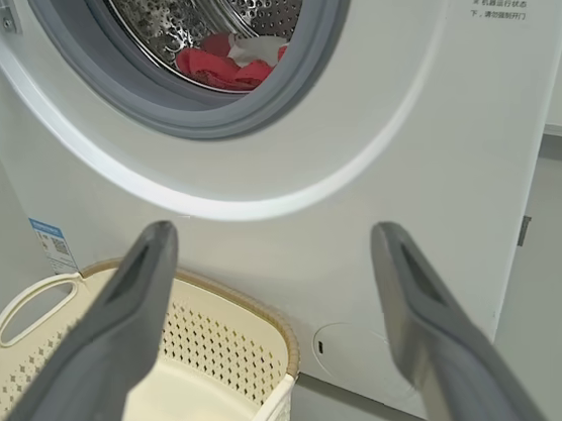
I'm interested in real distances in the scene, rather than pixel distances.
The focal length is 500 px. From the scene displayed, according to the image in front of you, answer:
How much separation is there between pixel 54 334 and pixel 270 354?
23.6 centimetres

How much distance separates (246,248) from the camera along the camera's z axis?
478mm

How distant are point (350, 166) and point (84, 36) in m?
0.298

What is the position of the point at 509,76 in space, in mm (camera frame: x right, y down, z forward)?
(135, -79, 302)

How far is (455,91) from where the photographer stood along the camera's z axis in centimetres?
31.9

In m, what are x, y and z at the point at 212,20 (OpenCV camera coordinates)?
(-0.112, -0.307, 0.805)

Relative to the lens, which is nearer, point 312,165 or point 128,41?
point 312,165

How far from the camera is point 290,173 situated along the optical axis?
427mm

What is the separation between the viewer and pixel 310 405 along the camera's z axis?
1.821 feet

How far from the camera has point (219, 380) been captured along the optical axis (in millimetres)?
554

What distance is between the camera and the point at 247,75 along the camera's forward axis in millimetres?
492

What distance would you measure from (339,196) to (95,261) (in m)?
0.363

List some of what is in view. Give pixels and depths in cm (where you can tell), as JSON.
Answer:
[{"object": "clothes", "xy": [214, 66]}, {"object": "washing machine", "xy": [416, 132], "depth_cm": 34.4}]

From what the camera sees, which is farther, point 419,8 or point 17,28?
point 17,28

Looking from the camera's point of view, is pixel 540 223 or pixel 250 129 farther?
pixel 540 223

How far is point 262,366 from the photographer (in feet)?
1.620

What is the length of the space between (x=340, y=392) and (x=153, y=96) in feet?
1.262

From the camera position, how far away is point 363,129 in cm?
37.4
